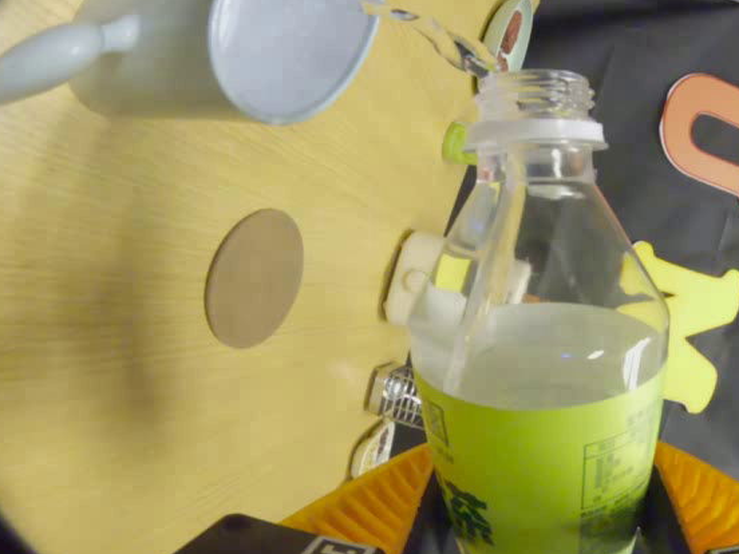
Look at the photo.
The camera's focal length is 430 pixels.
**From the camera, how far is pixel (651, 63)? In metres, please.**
It's roughly 0.665m from the lens.

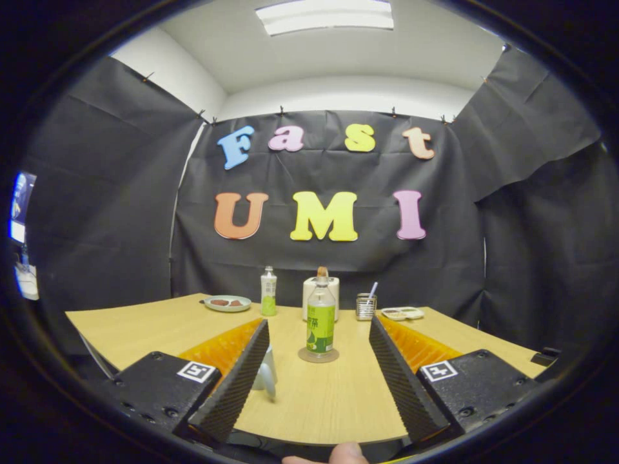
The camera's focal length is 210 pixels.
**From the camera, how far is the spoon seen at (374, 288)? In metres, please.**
It's roughly 0.758m from the lens.

